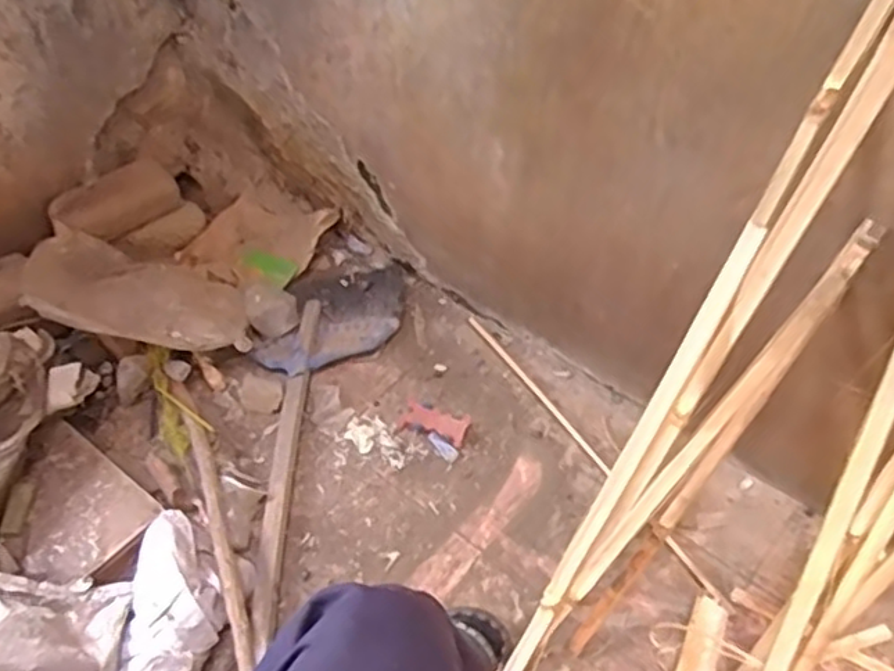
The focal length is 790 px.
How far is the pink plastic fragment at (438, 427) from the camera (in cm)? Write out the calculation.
Endpoints: (401, 413), (466, 437)
Real size ≈ 10.5 cm
Size in pixels = √((466 - 401)² + (437 - 413)²) = 69 px
Depth = focal length · real size / size in pixels = 790 · 10.5 / 69 = 120.2 cm
